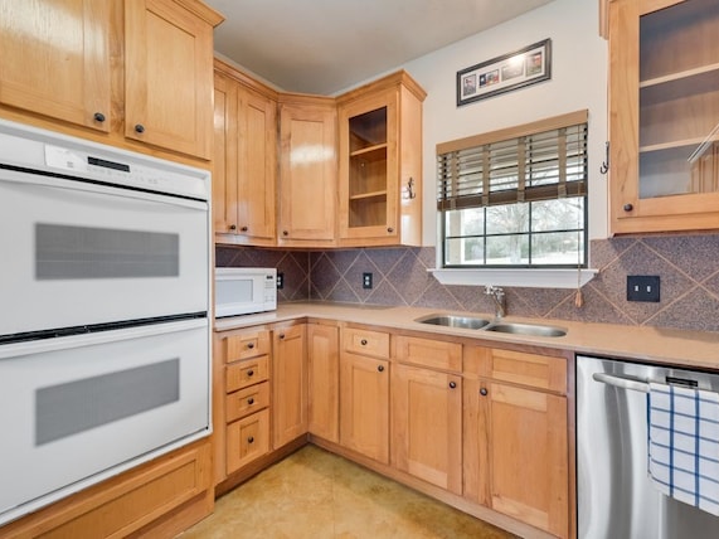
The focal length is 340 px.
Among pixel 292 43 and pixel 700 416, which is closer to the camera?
pixel 700 416

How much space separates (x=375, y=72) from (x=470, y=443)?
2645 mm

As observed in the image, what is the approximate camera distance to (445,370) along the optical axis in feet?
5.51

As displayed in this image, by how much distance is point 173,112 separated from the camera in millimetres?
1579

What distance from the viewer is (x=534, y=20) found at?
6.45 feet

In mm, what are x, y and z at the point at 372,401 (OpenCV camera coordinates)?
(80, 773, 1988)

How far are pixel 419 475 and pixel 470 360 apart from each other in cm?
71

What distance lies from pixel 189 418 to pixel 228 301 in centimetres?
69

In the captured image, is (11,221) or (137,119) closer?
(11,221)

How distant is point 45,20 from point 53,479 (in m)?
1.59

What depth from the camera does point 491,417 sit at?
1531mm

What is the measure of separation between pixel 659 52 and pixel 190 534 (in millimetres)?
2997

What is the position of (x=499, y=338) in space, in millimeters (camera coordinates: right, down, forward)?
(638, 311, 1506)

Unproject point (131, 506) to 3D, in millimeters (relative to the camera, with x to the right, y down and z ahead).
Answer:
(-932, 976, 1440)

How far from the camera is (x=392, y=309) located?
245cm

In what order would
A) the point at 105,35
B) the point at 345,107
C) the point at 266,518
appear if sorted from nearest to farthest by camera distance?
the point at 105,35 < the point at 266,518 < the point at 345,107

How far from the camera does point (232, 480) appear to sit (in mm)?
1950

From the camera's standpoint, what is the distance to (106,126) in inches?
54.0

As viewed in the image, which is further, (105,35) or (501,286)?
(501,286)

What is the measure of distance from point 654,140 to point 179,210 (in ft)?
6.88

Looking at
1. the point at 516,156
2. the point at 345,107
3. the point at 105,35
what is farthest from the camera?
the point at 345,107

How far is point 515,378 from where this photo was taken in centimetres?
147

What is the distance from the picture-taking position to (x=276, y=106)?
7.99 feet
